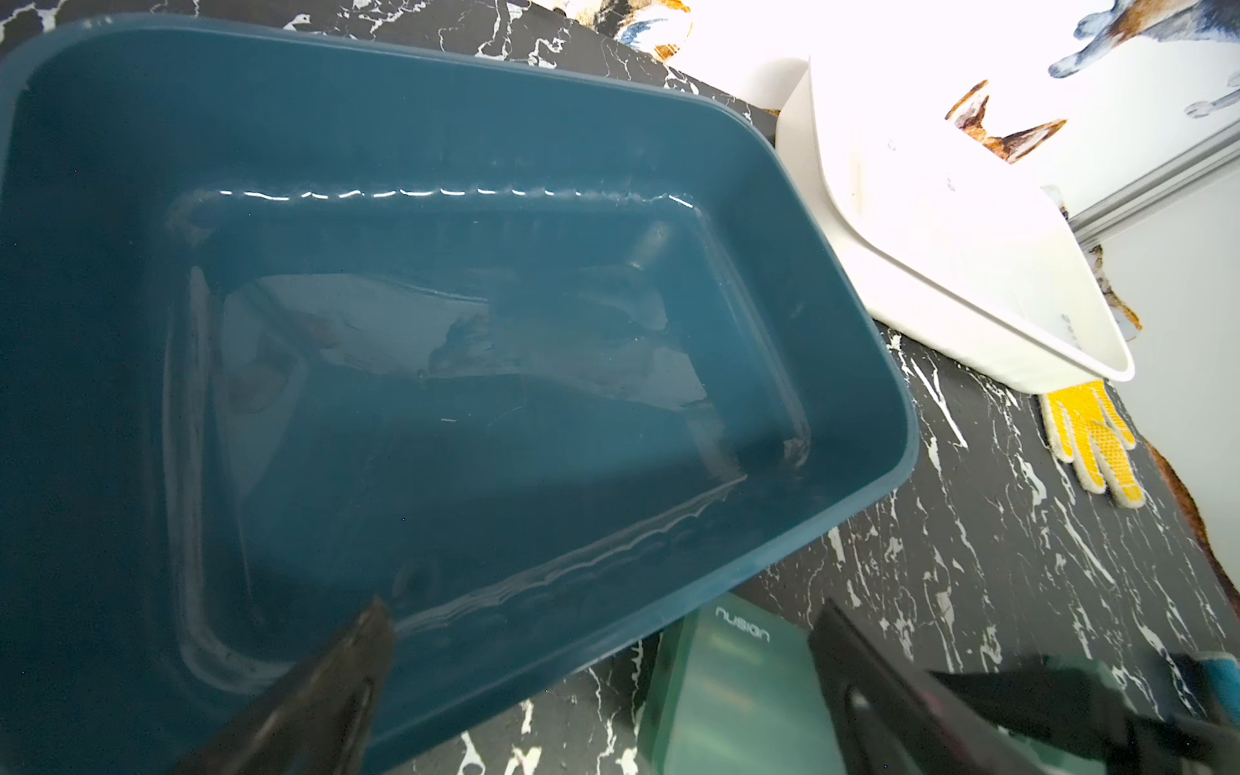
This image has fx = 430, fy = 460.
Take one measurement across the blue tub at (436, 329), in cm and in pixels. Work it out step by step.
Physical span: about 24.3 cm
Edges: (457, 57), (457, 731)
Span in pixels = 731 - 57 = 674 px
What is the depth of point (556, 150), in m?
0.257
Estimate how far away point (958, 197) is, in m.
0.433
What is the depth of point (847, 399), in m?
0.250
